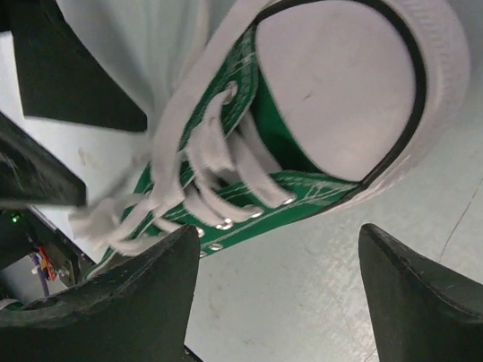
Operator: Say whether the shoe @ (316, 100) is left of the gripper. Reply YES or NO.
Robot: NO
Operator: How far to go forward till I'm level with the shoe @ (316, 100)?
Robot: Approx. 2.7 centimeters
